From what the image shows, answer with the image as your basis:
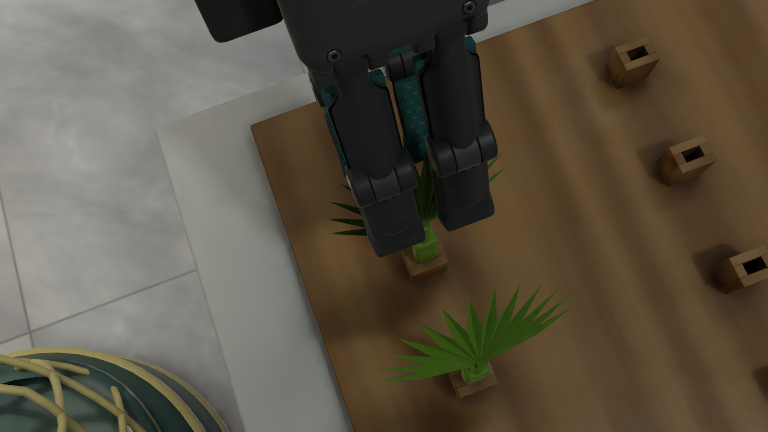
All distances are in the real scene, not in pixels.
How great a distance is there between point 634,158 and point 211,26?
29.1 centimetres

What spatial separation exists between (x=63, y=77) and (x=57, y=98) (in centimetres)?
4.5

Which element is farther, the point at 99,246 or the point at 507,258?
the point at 99,246

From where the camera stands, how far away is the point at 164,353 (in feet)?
3.724

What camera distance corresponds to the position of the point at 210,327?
3.751 ft

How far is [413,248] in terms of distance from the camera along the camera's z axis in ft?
1.138

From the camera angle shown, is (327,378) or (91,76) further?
(91,76)

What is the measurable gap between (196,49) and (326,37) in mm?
1210

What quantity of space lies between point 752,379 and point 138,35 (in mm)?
1249

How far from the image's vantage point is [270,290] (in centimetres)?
40.0

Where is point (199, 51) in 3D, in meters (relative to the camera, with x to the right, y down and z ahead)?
(-0.356, -0.317, 1.295)

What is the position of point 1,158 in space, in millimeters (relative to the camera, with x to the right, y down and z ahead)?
(-714, -107, 1255)

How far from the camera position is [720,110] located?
40.6cm

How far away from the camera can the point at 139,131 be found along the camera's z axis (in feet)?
4.116

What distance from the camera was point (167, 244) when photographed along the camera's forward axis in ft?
3.902

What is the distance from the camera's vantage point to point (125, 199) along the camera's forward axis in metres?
1.218

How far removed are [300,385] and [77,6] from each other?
1223mm

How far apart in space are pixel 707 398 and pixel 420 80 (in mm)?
263

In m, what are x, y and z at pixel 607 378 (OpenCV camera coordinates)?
(0.122, 0.088, 0.366)

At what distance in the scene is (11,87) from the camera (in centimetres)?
129.6

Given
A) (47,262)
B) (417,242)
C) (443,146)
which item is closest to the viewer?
(443,146)

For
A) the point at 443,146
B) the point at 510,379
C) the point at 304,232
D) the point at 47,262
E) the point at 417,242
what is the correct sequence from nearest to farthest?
the point at 443,146
the point at 417,242
the point at 510,379
the point at 304,232
the point at 47,262

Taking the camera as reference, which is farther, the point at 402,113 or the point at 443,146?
the point at 402,113
